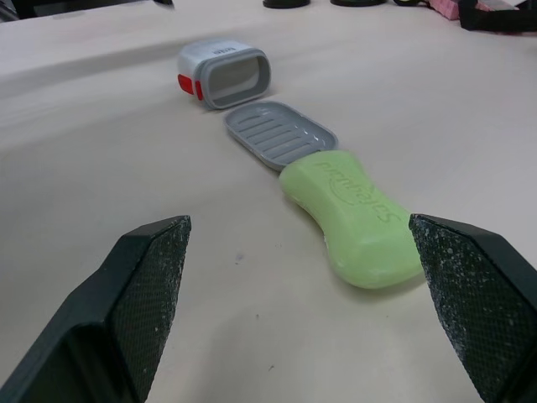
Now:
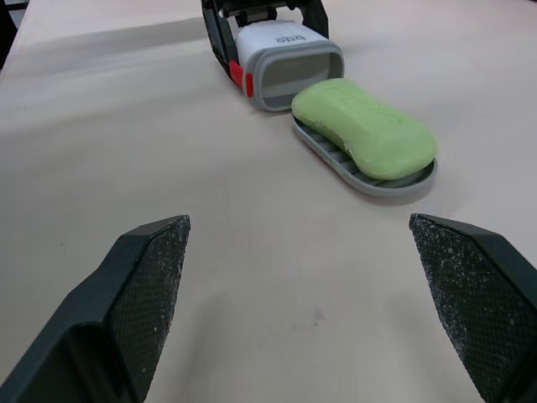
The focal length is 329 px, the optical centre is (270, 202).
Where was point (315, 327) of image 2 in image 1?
[241, 263]
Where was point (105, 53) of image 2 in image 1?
[61, 87]
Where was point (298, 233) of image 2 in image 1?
[229, 203]
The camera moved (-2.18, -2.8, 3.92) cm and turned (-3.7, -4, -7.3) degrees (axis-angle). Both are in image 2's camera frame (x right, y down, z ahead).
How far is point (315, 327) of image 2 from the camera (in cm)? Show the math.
In image 1: (241, 263)
Lens distortion: small
With the camera's turn undone = (241, 263) rotated by (3.7, 4, 7.3) degrees = (258, 238)
Parallax in y = 238 - 327 = -89 px
Pixels from centre = 238 - 202 = 36 px
Depth = (focal length * move down - pixels from centre * move ahead) / parallax = (329 * (-2.8) - 36 * 3.92) / (-89) = (-921.2 - 141.12) / (-89) = -1062.32 / (-89) = 11.9 cm
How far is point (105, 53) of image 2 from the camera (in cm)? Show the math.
In image 1: (61, 87)
Lens distortion: small
With the camera's turn undone = (61, 87) rotated by (3.7, 4, 7.3) degrees = (104, 44)
Parallax in y = 44 - 53 = -9 px, too small to triangulate
Depth by eye ~ 32.4 cm
